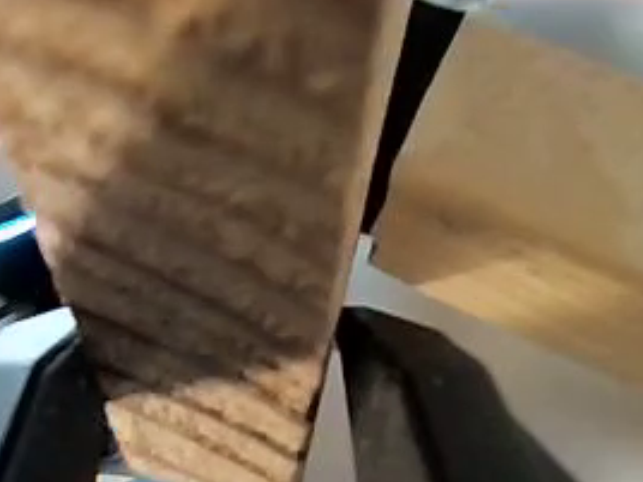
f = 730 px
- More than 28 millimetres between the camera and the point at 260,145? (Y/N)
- Y
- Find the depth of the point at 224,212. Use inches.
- It's about 2.6 inches away.
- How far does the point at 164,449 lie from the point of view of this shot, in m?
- About 0.100 metres.
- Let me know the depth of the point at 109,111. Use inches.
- 2.4 inches or so.
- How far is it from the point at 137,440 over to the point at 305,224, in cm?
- That's roughly 5.1 centimetres.
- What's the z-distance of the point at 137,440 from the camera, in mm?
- I'd say 100 millimetres.
